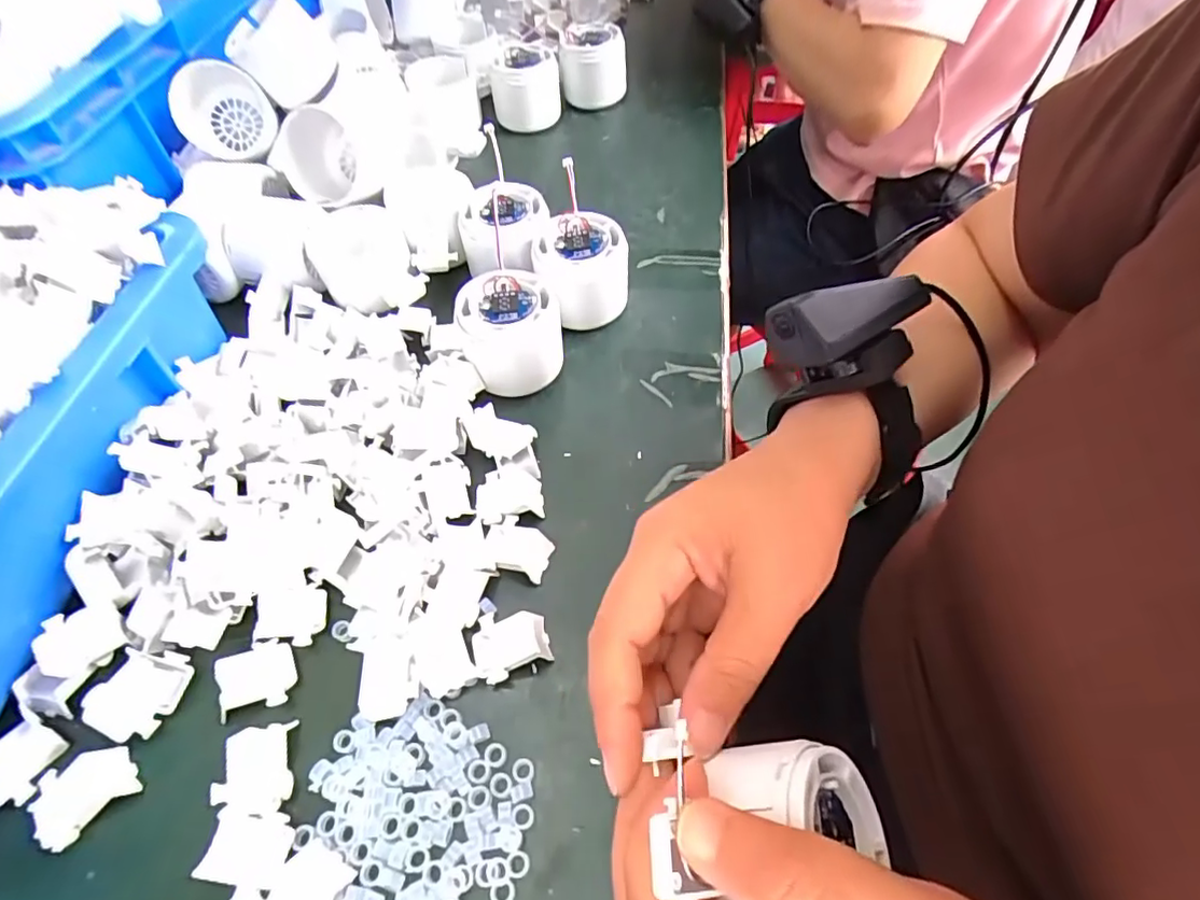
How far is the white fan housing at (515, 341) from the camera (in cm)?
35.6
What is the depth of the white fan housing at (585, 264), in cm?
38.9
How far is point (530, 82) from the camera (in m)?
0.523
